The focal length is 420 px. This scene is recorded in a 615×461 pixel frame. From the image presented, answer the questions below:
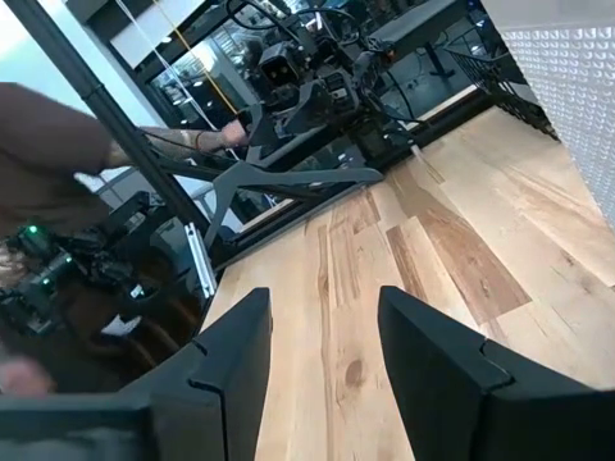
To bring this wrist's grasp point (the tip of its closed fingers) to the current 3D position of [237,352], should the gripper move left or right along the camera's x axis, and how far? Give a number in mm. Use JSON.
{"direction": "left", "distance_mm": 18}

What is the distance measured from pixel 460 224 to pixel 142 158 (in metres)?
0.560

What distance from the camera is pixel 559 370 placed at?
10.38 inches

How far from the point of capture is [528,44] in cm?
18.3

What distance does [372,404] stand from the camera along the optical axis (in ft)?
1.070

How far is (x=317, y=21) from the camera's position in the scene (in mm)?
609

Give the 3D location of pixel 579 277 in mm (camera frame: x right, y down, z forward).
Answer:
(201, 35, 313)

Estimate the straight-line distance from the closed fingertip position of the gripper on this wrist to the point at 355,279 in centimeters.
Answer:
39.2

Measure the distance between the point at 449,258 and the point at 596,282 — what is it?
0.140 meters

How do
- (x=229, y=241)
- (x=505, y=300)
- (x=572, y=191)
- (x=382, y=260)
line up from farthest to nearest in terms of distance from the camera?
(x=229, y=241)
(x=382, y=260)
(x=572, y=191)
(x=505, y=300)

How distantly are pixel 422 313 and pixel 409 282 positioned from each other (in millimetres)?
352

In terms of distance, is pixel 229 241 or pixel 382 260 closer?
pixel 382 260

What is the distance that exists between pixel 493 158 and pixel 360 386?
355 millimetres

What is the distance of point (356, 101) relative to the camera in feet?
1.795

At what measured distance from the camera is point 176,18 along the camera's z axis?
361.4 centimetres

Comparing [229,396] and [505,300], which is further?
[505,300]

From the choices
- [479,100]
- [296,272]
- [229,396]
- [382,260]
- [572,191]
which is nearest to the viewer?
[229,396]

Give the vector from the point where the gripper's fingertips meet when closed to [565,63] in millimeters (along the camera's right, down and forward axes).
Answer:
(94, -84, 55)

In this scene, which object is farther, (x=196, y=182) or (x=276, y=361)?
(x=196, y=182)

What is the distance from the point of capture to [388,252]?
502 mm

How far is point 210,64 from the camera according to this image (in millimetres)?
3757

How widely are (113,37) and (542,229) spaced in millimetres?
4099

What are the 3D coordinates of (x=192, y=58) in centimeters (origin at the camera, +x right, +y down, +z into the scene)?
(-104.3, -156.5, 372.7)

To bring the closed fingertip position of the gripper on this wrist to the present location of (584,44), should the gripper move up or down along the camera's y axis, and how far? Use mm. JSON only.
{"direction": "up", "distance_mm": 81}

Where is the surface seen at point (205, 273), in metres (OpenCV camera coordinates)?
(-0.189, 0.079, 0.764)

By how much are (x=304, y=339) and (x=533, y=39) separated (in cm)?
35.4

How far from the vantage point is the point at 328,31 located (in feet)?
1.995
